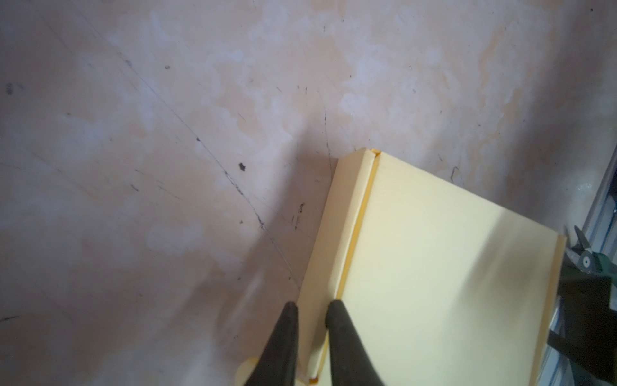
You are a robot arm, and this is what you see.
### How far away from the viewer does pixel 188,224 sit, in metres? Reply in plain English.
Relative to the camera, pixel 188,224 sits at a depth of 0.113 metres.

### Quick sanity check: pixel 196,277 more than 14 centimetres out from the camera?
nope

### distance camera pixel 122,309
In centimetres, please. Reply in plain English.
The estimated depth of pixel 122,309 from the camera is 10.5 centimetres.

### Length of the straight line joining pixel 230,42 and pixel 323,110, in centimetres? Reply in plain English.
The vector from pixel 230,42 to pixel 323,110 has a length of 6.1 centimetres.

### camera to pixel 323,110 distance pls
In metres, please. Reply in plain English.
Measured from the camera, pixel 323,110 is 0.136 metres away.

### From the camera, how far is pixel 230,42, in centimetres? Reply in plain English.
In this image, the depth of pixel 230,42 is roughly 11.7 centimetres.

